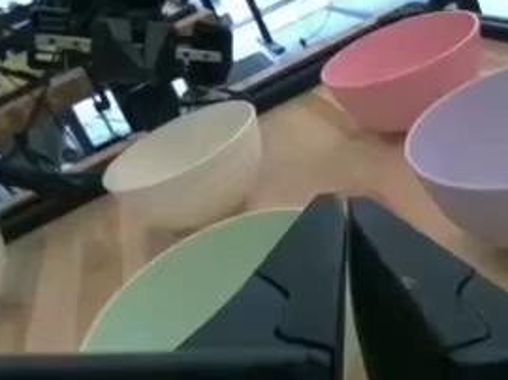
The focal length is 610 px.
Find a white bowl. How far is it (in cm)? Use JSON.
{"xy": [179, 181], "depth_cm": 49.8}
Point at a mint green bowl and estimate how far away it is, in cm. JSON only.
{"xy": [192, 279], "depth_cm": 35.7}
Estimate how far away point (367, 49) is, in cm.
62.3
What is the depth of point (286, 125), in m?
0.698
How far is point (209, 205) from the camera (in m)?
0.527
